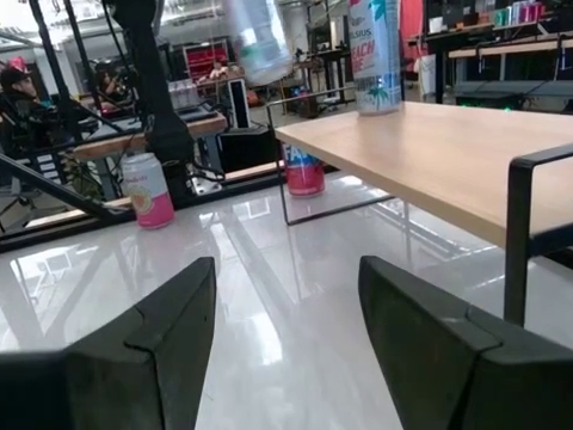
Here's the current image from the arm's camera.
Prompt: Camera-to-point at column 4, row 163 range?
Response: 62.1 cm

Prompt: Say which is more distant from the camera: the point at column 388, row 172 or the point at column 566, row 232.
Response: The point at column 388, row 172

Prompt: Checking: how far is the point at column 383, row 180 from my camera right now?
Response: 29.1 cm

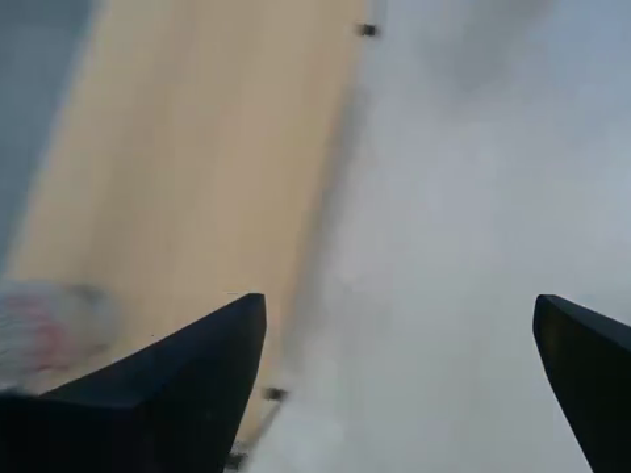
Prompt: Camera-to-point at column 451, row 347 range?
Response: 41.6 cm

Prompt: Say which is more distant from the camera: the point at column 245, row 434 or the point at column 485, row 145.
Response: The point at column 485, row 145

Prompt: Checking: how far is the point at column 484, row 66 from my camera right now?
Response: 45.3 cm

